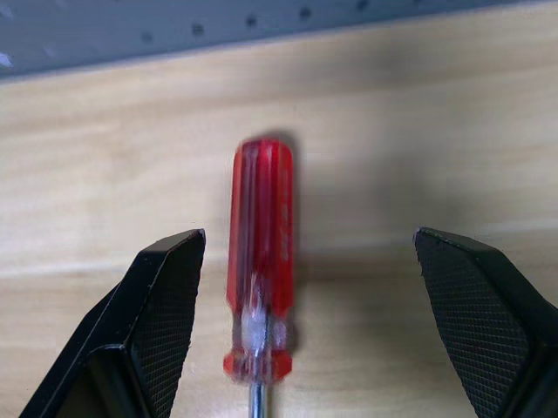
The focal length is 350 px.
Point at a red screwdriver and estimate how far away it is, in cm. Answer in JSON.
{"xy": [258, 360], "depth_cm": 11.6}
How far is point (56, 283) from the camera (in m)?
0.155
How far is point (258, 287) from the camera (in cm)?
12.3
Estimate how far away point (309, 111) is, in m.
0.161
